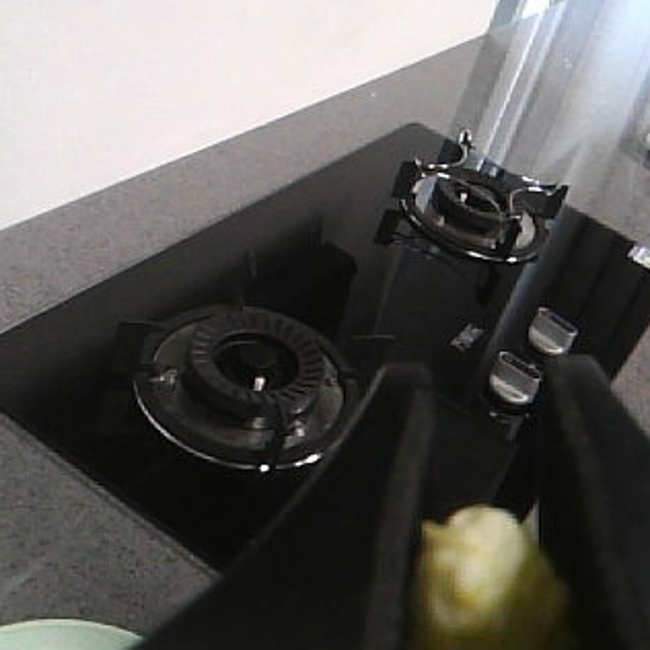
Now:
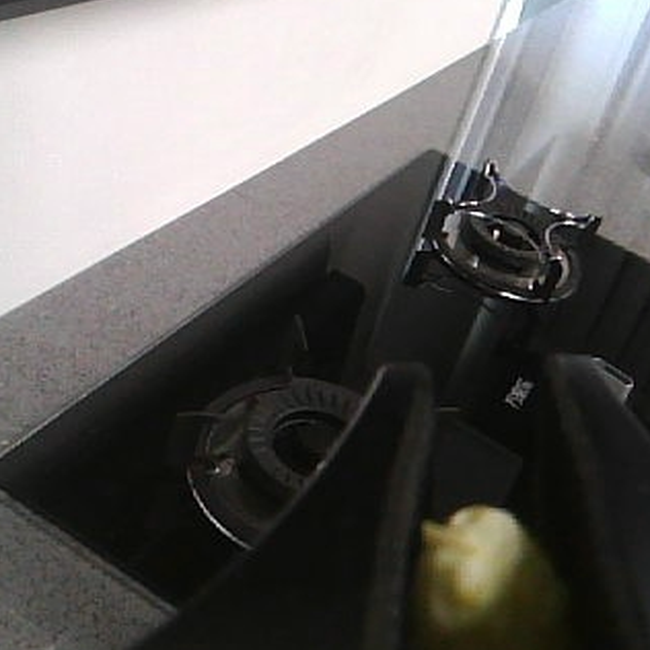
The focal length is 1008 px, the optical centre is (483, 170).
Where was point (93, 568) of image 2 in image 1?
[37, 456]
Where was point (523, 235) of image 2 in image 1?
[489, 199]
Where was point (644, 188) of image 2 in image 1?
[630, 172]
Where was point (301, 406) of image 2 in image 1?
[246, 328]
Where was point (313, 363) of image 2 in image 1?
[270, 298]
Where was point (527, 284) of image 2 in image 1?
[490, 244]
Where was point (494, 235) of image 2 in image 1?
[461, 198]
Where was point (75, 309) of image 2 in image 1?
[48, 237]
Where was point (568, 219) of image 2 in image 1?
[534, 185]
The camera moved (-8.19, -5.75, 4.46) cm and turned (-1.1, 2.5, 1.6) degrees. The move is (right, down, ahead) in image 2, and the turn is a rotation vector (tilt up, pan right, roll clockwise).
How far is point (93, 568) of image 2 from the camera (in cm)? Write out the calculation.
Same point in image 1: (37, 456)
Lens distortion: small
Corrected for the turn = (37, 456) rotated by (1.1, -2.5, -1.6) degrees = (-6, 454)
Disparity in y = 454 - 568 = -114 px
Pixels from centre = 454 - 170 = 284 px
Depth = (focal length · move down - pixels from centre · move ahead) / disparity = (1008 · (-5.75) - 284 · 4.46) / (-114) = (-5796 - 1266.64) / (-114) = -7062.64 / (-114) = 62.0 cm
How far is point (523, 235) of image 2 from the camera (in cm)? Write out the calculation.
Same point in image 1: (489, 199)
Lens distortion: small
Corrected for the turn = (489, 199) rotated by (1.1, -2.5, -1.6) degrees = (446, 180)
Disparity in x = 446 - 523 = -77 px
Pixels from centre = 446 - 483 = -37 px
Depth = (focal length · move right - pixels from centre · move ahead) / disparity = (1008 · (-8.19) - (-37) · 4.46) / (-77) = (-8255.52 - (-165.02)) / (-77) = -8090.5 / (-77) = 105.1 cm
